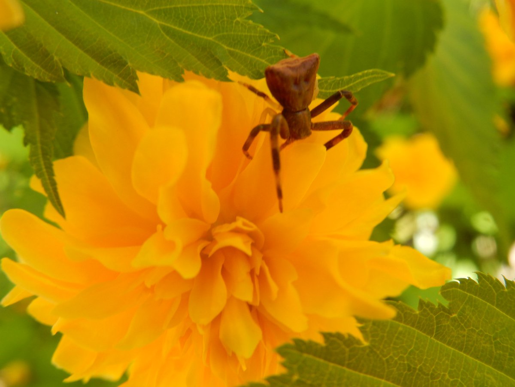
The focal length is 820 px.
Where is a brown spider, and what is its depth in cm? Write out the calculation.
Location: (296, 109)
Edges: (279, 210), (311, 53)
Size in the image = sqrt((311 - 279)^2 + (210 - 53)^2) = 160 px
Physical size ≈ 1.6 cm
Distance = focal length * physical size / size in the image = 820 * 1.6 / 160 = 8.2 cm
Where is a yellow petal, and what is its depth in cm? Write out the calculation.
Location: (116, 139)
Edges: (99, 81), (139, 215)
Size in the image = sqrt((139 - 99)^2 + (215 - 81)^2) = 140 px
Physical size ≈ 1.4 cm
Distance = focal length * physical size / size in the image = 820 * 1.4 / 140 = 8.2 cm
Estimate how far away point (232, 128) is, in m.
0.085
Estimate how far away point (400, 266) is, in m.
0.083
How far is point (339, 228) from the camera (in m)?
0.087
